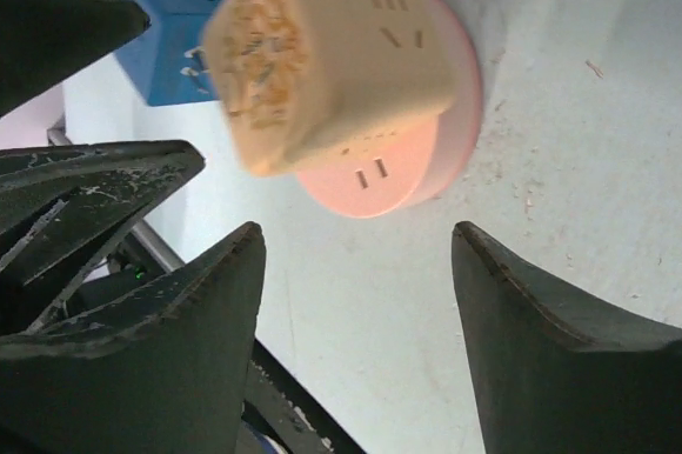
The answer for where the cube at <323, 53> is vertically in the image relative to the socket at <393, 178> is up.
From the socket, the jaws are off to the left as seen in the photo.
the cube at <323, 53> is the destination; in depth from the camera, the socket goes closer
